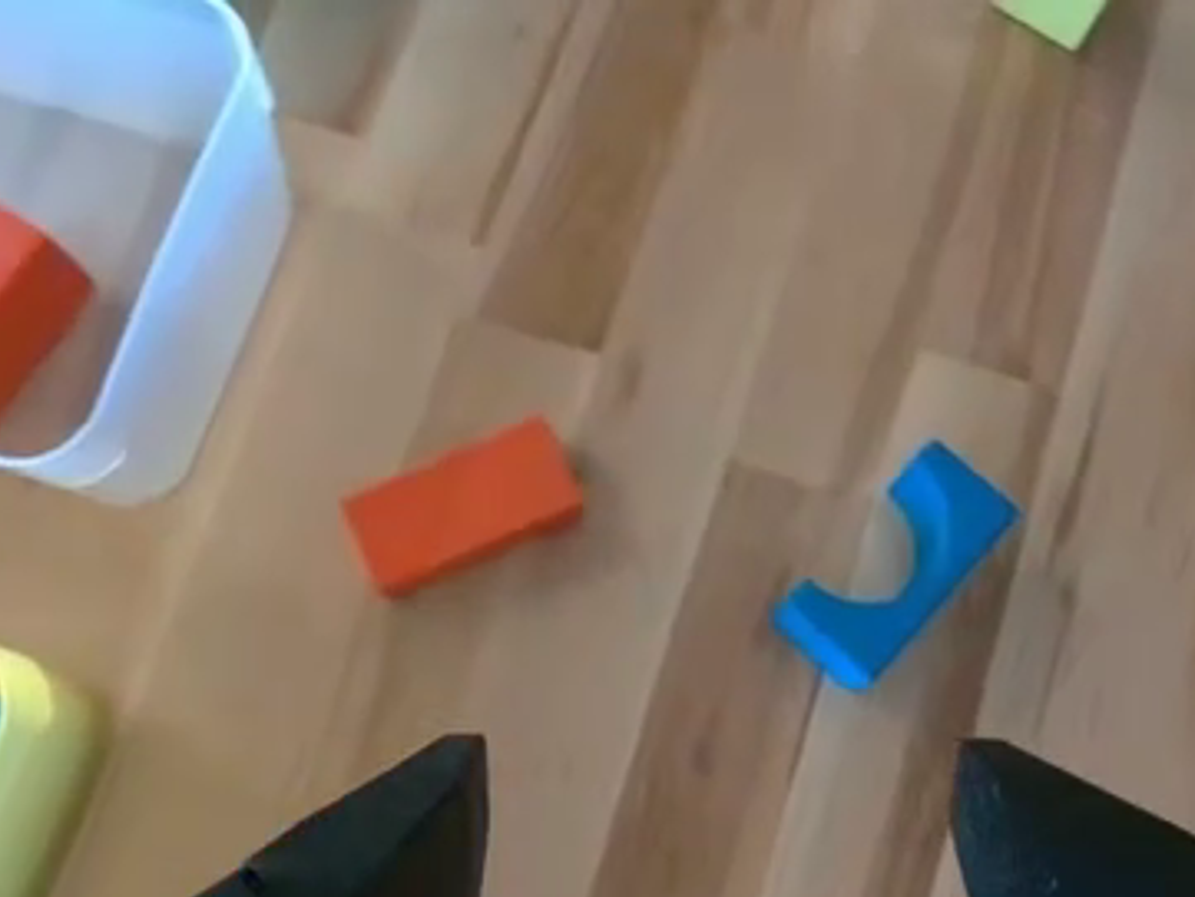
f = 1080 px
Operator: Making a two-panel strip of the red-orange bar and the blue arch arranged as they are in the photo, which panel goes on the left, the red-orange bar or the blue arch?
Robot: the red-orange bar
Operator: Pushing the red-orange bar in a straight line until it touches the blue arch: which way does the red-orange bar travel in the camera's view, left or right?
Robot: right
